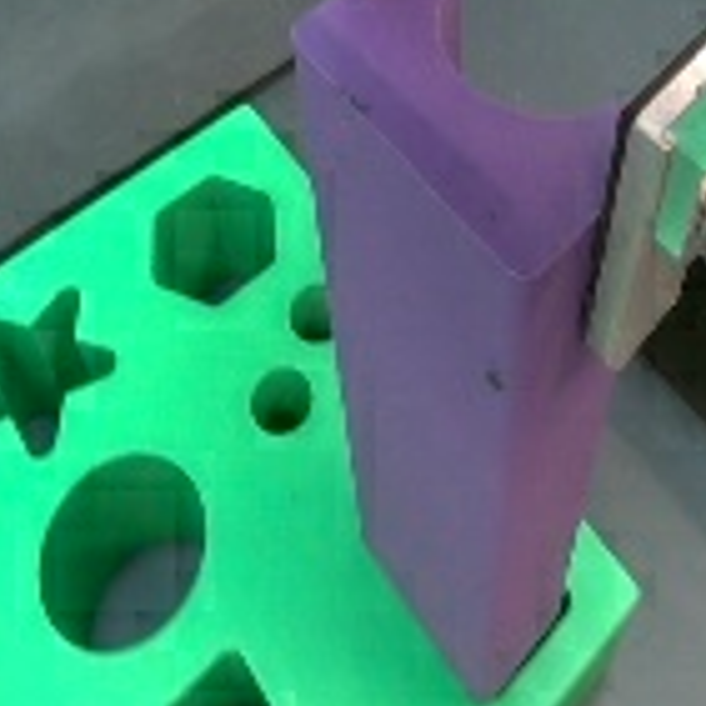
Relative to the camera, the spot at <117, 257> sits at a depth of 31.8 cm.
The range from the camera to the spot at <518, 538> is 17.4 cm.
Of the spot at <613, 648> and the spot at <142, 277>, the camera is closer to the spot at <613, 648>.
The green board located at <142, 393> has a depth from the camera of 28.9 cm.
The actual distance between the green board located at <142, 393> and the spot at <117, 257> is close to 5.1 cm.
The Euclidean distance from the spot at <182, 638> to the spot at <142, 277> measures 11.3 cm.
